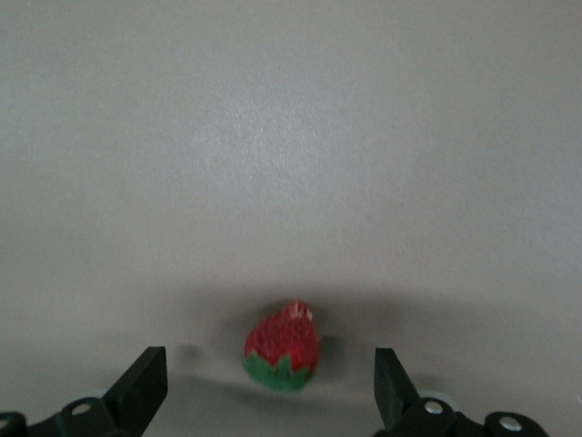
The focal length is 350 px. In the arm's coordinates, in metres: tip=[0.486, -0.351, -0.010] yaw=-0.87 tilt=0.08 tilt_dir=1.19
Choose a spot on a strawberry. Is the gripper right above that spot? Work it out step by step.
Strawberry: pixel (282, 348)
Spot straight below the gripper: (271, 355)
Error right in the picture ≈ 0.007 m
Error up in the picture ≈ 0.013 m
Picture right, in the arm's axes = (cos(yaw), sin(yaw)) = (cos(-0.87), sin(-0.87)) = (0.645, -0.764)
Picture up, in the arm's axes = (-sin(yaw), cos(yaw)) = (0.764, 0.645)
Move = error right * picture right + error up * picture up = 0.007 * (0.645, -0.764) + 0.013 * (0.764, 0.645) = (0.014, 0.003) m
Goal = tip + move = (0.486, -0.351) + (0.014, 0.003) = (0.500, -0.348) m
Distance to move = sqrt(0.014^2 + 0.003^2) = 0.014 m
Lined up (within 0.02 m)? 0.014 < 0.02, so yes
